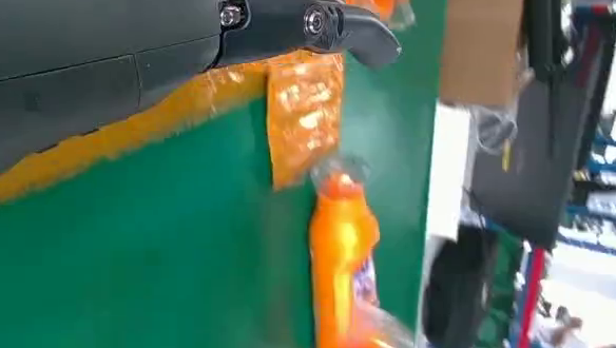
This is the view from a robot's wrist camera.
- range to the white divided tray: Not found.
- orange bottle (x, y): column 341, row 250
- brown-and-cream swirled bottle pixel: Not visible.
